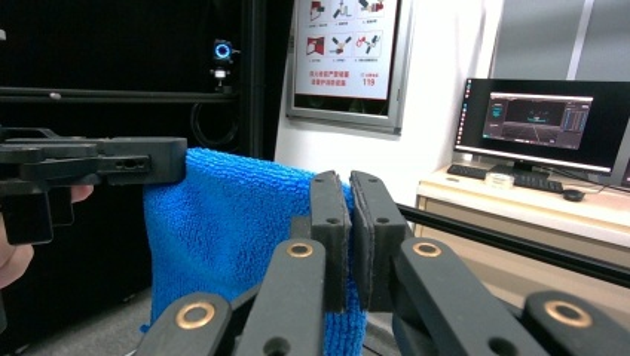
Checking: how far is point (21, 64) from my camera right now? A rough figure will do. Approximately 0.92 m
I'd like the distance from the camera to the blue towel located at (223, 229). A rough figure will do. Approximately 0.17 m
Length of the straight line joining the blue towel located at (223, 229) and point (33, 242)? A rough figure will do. Approximately 0.10 m
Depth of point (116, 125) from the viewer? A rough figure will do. Approximately 1.15 m
